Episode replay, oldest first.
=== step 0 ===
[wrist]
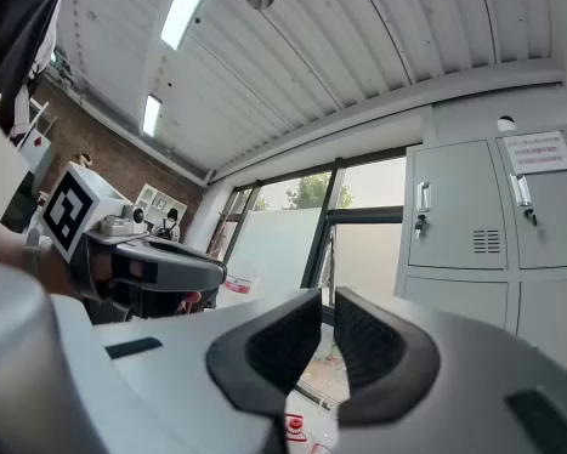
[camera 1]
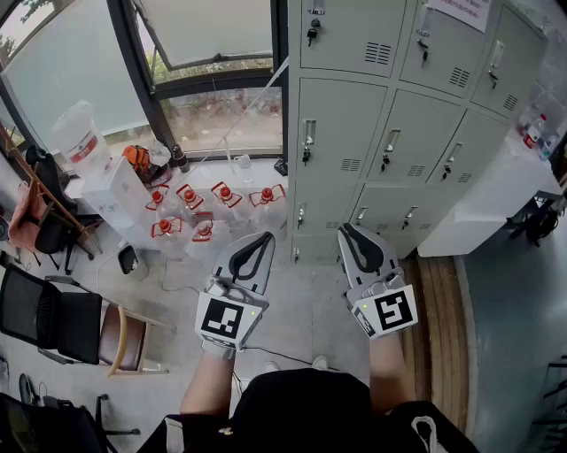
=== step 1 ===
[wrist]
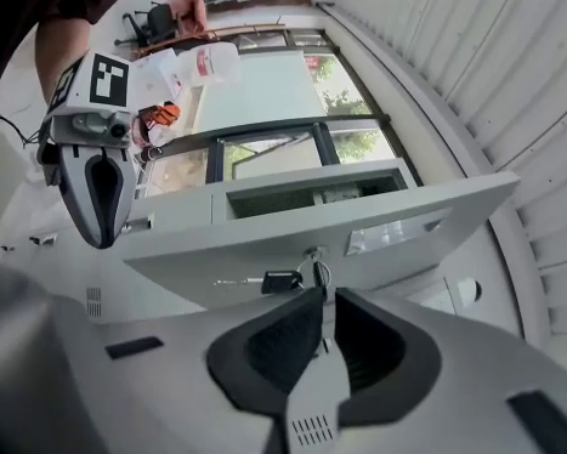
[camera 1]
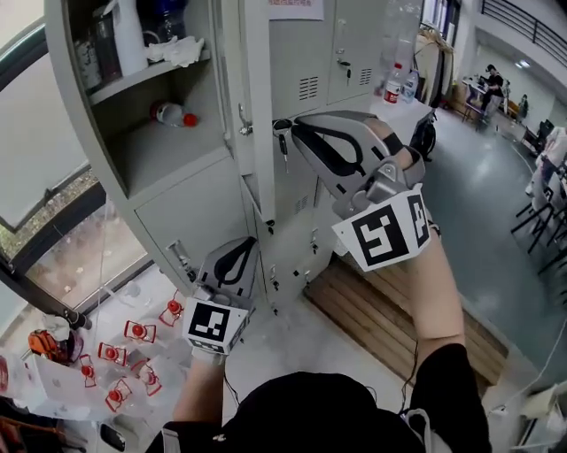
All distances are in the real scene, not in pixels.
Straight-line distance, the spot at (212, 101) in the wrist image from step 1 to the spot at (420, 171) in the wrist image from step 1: 2.21m.
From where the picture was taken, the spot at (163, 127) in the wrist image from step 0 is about 3.28m away.
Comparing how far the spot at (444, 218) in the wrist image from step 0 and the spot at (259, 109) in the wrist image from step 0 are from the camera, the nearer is the spot at (444, 218) in the wrist image from step 0.
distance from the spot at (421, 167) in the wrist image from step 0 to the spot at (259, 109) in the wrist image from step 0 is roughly 2.13m
